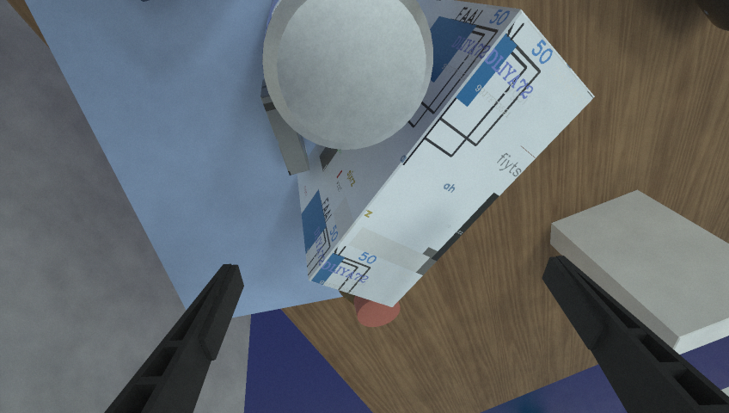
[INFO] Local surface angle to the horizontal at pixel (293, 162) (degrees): 0°
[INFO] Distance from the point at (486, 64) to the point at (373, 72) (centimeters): 5.2cm
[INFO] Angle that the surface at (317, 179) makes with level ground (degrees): 90°
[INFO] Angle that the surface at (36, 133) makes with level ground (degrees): 90°
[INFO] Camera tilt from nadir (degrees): 37°
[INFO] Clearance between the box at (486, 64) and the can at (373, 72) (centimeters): 1.7cm
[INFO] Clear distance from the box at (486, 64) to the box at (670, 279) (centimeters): 20.9cm
